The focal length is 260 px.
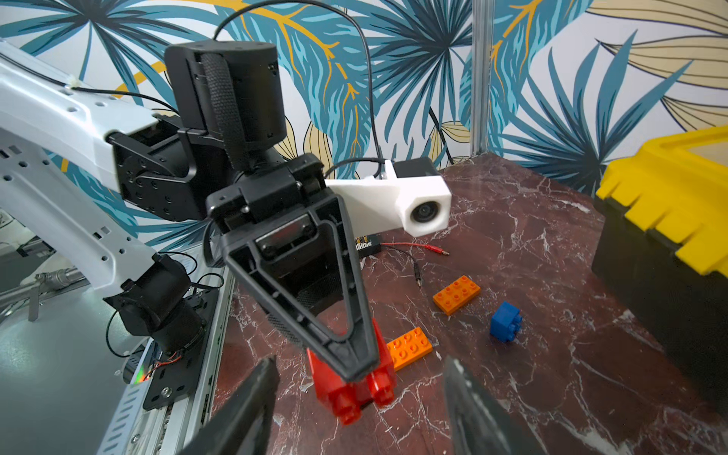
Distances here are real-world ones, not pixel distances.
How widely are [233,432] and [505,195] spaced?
0.60 metres

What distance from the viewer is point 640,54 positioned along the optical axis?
14.81 inches

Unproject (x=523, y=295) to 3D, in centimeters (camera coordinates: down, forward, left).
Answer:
(9.6, 36.3, -23.6)

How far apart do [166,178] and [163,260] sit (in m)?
0.24

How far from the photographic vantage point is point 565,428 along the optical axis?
0.25 meters

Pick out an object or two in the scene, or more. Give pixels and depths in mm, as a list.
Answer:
- red brick (353, 393): 115 mm

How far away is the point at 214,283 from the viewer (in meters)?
0.54

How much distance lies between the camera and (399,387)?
1.016ft

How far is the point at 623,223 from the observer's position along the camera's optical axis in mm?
273

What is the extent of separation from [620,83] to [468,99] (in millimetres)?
332

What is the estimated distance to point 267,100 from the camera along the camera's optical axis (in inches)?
6.64

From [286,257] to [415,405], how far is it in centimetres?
26.4

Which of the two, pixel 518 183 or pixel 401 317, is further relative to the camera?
pixel 518 183

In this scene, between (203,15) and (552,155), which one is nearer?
(203,15)

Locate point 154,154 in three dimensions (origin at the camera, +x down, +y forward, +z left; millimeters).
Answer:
(-50, 199, 159)

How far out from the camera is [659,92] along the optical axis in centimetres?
37.0

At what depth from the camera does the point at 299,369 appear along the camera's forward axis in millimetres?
356

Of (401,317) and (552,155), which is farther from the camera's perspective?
(552,155)
